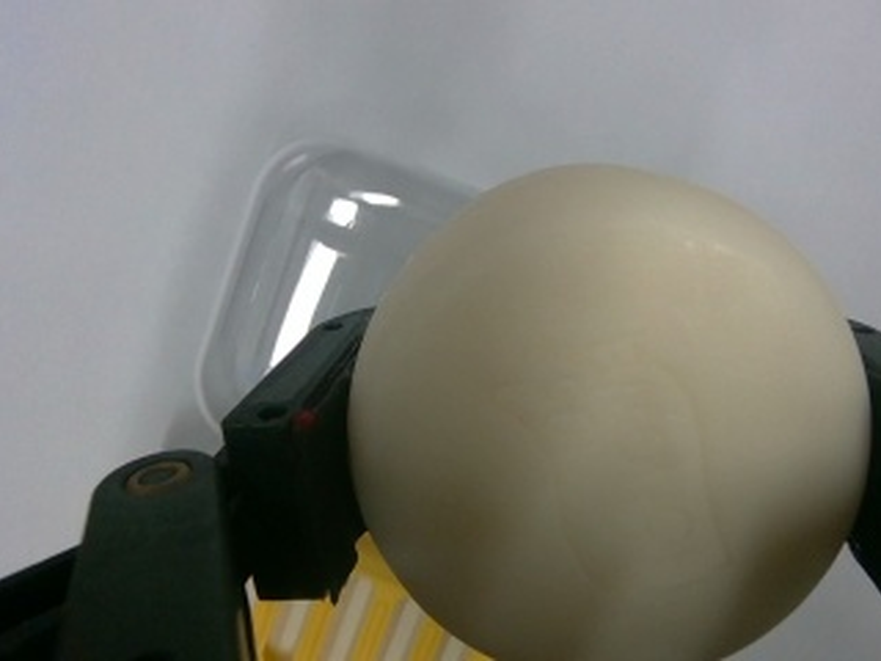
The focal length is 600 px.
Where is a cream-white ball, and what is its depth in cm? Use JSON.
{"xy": [609, 420], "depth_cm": 6.9}
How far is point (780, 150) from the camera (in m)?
0.18
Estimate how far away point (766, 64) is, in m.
0.17
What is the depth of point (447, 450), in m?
0.07
